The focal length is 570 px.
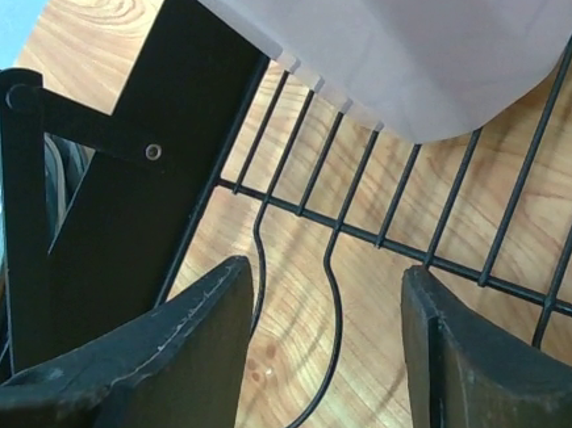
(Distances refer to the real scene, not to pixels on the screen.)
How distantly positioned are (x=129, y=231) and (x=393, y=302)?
0.103 metres

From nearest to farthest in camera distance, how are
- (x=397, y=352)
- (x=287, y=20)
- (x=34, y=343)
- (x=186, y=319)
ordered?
1. (x=186, y=319)
2. (x=287, y=20)
3. (x=397, y=352)
4. (x=34, y=343)

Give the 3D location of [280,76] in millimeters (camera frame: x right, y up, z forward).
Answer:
(-2, 63, 257)

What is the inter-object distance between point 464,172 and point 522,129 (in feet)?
0.074

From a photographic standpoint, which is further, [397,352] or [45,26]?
[45,26]

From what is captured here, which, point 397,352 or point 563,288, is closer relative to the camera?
point 563,288

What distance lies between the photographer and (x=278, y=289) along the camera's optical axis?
0.224m

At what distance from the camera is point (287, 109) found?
0.250 meters

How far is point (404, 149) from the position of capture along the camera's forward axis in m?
0.201

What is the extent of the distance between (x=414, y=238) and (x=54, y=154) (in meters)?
0.207

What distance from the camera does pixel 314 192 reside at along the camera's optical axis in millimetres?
224

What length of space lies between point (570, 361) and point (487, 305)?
28mm

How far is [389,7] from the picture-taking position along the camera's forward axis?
0.121 metres

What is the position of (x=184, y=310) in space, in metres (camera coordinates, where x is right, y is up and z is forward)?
(-0.018, -0.018, 0.106)

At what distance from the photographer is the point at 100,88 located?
381 mm

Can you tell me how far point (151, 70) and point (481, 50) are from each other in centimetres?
12.6

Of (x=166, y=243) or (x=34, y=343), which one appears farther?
(x=166, y=243)

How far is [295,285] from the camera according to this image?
218mm

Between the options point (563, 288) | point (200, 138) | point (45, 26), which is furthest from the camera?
point (45, 26)

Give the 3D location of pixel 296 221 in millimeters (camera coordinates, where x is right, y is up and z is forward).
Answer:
(5, -3, 227)

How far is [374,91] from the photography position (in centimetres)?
14.2

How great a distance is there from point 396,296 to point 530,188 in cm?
5.6

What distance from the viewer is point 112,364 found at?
0.081 metres
